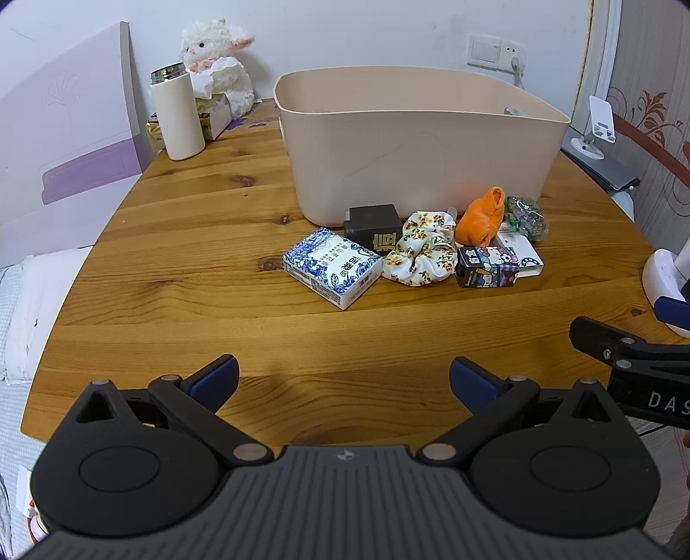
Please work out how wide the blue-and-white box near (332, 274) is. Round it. Probably around 7cm.
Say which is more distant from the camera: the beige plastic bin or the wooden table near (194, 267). The wooden table, it's more distant.
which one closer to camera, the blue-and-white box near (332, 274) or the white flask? The blue-and-white box is closer to the camera.
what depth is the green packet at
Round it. Around 27cm.
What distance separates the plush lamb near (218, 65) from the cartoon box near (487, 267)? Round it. I get 57cm.
